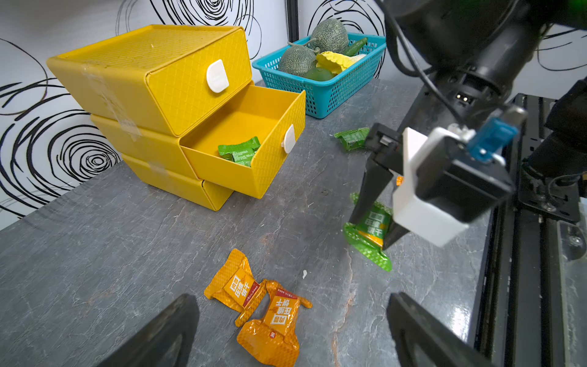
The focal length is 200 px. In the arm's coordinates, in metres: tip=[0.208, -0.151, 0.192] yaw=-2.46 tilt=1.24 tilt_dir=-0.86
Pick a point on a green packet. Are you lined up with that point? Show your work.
Green packet: pixel (365, 235)
Going straight down, the gripper lands at: (303, 356)
Error right in the picture ≈ 0.071 m
Error up in the picture ≈ 0.083 m
Picture right, in the arm's axes = (cos(yaw), sin(yaw)) = (cos(-2.46), sin(-2.46)) = (-0.777, -0.630)
Picture up, in the arm's axes = (-sin(yaw), cos(yaw)) = (0.630, -0.777)
Move = error right × picture right + error up × picture up = 0.071 × (-0.777, -0.630) + 0.083 × (0.630, -0.777) = (-0.003, -0.109) m
New position = tip + move = (0.208, -0.151) + (-0.003, -0.109) = (0.205, -0.260) m
Distance to move = √((-0.003)² + (-0.109)²) = 0.109 m
Lined up (within 0.02 m)? 0.109 ≥ 0.02, so no
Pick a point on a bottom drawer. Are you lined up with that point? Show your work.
Bottom drawer: pixel (204, 193)
Going straight down, the gripper lands at: (303, 356)
Error right in the picture ≈ -0.151 m
Error up in the picture ≈ 0.192 m
Picture right, in the arm's axes = (cos(yaw), sin(yaw)) = (cos(-2.46), sin(-2.46)) = (-0.777, -0.630)
Picture up, in the arm's axes = (-sin(yaw), cos(yaw)) = (0.630, -0.777)
Move = error right × picture right + error up × picture up = -0.151 × (-0.777, -0.630) + 0.192 × (0.630, -0.777) = (0.238, -0.054) m
New position = tip + move = (0.208, -0.151) + (0.238, -0.054) = (0.446, -0.205) m
Distance to move = √(0.238² + (-0.054)²) = 0.244 m
Lined up (within 0.02 m)? 0.244 ≥ 0.02, so no
